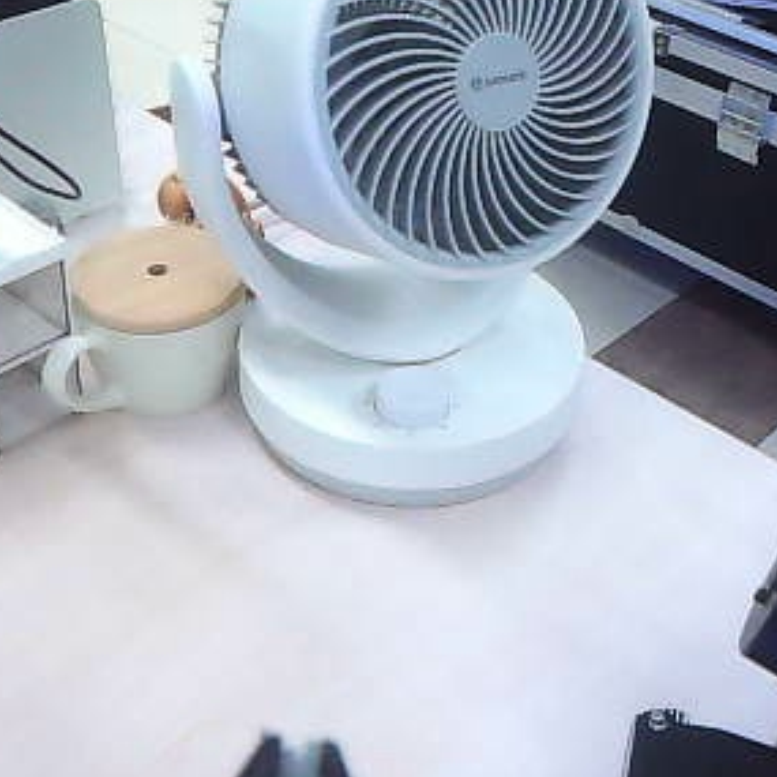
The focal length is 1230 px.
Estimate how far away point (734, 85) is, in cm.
188.1
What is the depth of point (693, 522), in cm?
68.4
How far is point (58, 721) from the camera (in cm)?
56.4
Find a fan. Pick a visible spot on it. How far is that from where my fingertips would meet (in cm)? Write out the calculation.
Where the fingertips would meet: pixel (297, 760), depth ≈ 9.5 cm
Fan: pixel (434, 91), depth ≈ 57.4 cm
Ahead = object depth - fingertip depth = 57.4 - 9.5 = 47.9 cm
Right of the fingertips ≈ 1.7 cm
Down from the fingertips ≈ -11.9 cm
Distance = sqrt(ahead^2 + right^2 + down^2) = sqrt(47.9^2 + 1.7^2 + (-11.9)^2) = 49.4 cm
